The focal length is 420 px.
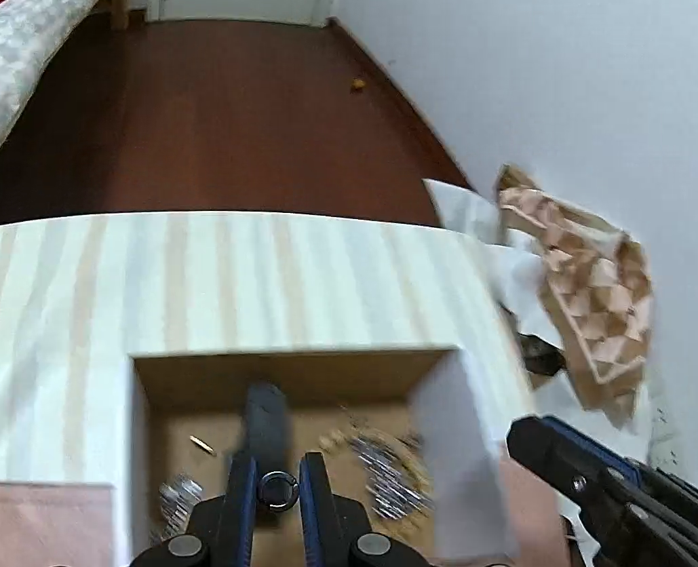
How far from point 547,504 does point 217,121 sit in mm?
1202

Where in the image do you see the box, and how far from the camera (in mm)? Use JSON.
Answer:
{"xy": [464, 438], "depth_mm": 205}

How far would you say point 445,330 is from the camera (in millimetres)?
313

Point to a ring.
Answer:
(277, 494)

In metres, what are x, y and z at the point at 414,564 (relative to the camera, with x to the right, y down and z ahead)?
(0.014, 0.050, 0.063)

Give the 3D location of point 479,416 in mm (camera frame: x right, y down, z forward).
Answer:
(68, 64, 197)

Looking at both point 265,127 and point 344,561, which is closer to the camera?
point 344,561

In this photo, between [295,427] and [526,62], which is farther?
[526,62]

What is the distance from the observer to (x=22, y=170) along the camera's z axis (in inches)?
31.94

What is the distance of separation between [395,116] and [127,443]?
1492 mm

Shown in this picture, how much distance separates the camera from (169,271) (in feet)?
0.88

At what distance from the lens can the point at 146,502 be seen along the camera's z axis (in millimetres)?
163

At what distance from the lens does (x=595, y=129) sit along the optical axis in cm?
72.8

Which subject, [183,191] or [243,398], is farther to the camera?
[183,191]

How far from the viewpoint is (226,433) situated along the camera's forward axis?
0.21 meters

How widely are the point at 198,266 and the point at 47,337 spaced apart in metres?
0.12

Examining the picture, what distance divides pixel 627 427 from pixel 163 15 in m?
2.33

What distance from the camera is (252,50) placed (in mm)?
1524

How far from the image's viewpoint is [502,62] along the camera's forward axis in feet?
3.11
